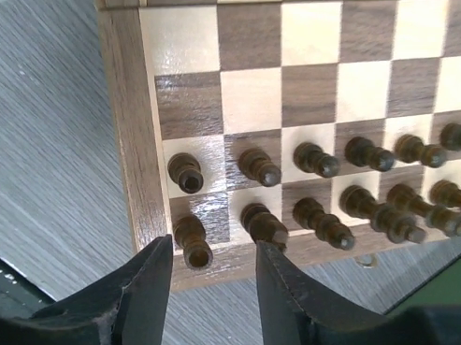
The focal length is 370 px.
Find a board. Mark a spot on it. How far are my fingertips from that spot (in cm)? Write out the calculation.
Where the fingertips would meet: at (212, 250), depth ≈ 14.9 cm
Board: at (212, 82), depth ≈ 17.1 cm
Forward = object depth - fingertip depth = 17.1 - 14.9 = 2.2 cm
Right of the fingertips ≈ 0.0 cm
Down from the fingertips ≈ -7.6 cm
Total distance = sqrt(forward^2 + right^2 + down^2) = sqrt(2.2^2 + 0.0^2 + (-7.6)^2) = 7.9 cm
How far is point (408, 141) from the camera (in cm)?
19.9
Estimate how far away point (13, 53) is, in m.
0.17
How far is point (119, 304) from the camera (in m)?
0.08
